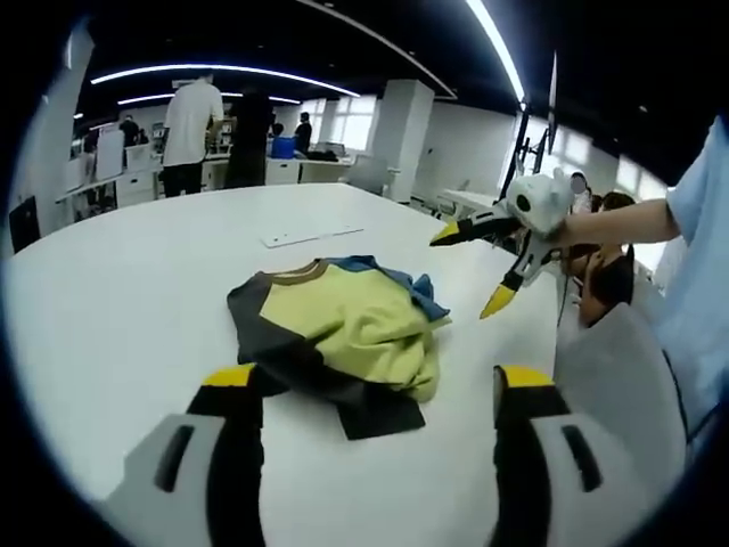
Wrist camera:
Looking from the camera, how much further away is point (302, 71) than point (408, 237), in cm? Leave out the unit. 301.9
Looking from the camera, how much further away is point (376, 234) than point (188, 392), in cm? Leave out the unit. 50.5
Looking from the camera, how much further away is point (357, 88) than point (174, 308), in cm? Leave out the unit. 439.7
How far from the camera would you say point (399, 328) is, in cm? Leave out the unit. 25.7
